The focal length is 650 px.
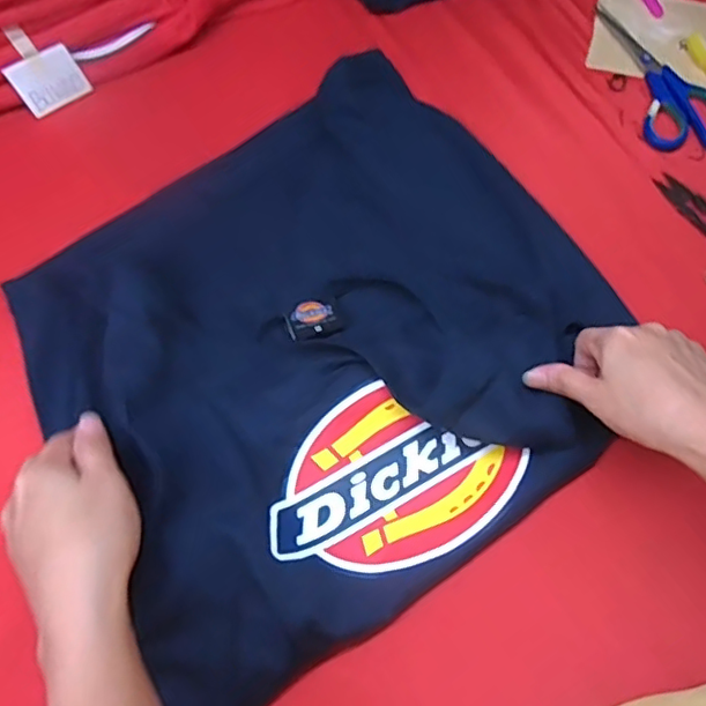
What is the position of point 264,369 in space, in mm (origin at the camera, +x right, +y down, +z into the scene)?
(-62, 14, 486)

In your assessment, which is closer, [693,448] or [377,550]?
[693,448]

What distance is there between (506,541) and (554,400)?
107 mm

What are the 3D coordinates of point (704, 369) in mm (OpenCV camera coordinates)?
(219, 10, 381)

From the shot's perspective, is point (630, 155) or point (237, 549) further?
point (630, 155)

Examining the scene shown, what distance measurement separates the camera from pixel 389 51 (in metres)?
0.627

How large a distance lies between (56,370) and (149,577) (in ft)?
0.617

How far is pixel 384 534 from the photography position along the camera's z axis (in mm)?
436

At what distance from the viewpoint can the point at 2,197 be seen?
23.89 inches

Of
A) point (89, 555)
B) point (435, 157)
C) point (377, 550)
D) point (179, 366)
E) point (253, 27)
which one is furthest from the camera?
point (253, 27)

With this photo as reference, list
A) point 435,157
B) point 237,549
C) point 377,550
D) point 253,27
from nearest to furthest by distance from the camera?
point 237,549 → point 377,550 → point 435,157 → point 253,27

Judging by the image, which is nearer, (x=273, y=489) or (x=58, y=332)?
(x=273, y=489)

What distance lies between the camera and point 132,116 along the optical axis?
633 mm

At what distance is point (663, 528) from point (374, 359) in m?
0.233

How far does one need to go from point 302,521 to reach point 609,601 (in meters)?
0.219

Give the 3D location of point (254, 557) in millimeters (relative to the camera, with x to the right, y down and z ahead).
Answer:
(-58, 125, 391)

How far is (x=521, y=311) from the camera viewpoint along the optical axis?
47.4 cm

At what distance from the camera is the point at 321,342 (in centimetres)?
49.6

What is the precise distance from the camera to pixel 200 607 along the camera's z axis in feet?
1.255

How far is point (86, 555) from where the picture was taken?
12.92 inches

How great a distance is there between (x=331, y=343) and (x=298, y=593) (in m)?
0.186

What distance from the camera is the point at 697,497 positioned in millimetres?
395

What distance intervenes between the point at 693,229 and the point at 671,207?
2.6 cm
